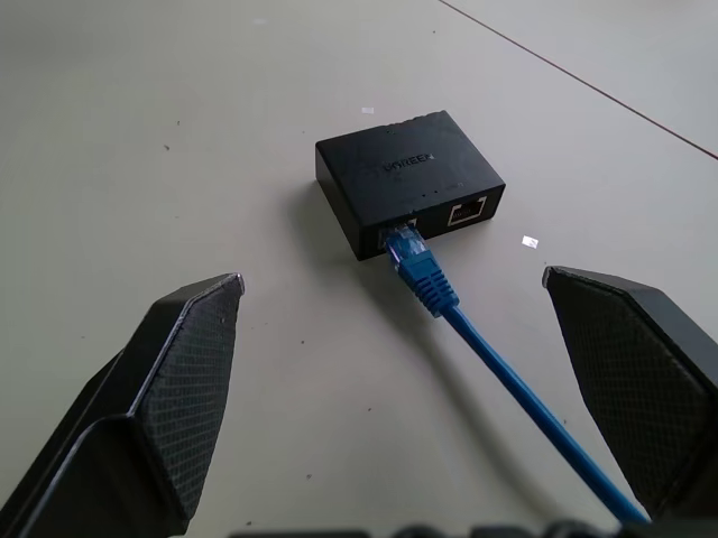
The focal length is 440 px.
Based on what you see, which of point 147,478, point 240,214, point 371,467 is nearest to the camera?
point 147,478

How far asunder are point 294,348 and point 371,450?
3.6 cm

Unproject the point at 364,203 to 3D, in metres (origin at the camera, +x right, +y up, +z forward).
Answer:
(0.003, 0.021, 0.146)

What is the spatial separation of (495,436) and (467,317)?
0.124 feet

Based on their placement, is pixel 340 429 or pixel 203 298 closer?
pixel 203 298

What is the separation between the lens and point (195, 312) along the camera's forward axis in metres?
0.075

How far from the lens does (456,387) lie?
0.125 m

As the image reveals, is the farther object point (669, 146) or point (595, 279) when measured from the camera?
point (669, 146)

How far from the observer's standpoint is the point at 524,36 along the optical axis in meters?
0.237

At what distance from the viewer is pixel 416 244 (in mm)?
142

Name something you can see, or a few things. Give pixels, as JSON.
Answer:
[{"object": "blue Ethernet cable", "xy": [481, 346]}]

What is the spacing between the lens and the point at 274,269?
0.147 metres

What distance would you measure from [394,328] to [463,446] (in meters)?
0.039

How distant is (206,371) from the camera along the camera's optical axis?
0.255 ft

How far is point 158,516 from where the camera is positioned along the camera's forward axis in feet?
0.214

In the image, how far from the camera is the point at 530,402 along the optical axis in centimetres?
11.5

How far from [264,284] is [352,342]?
0.116ft

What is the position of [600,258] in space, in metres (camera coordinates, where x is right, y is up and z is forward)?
(0.086, 0.004, 0.153)
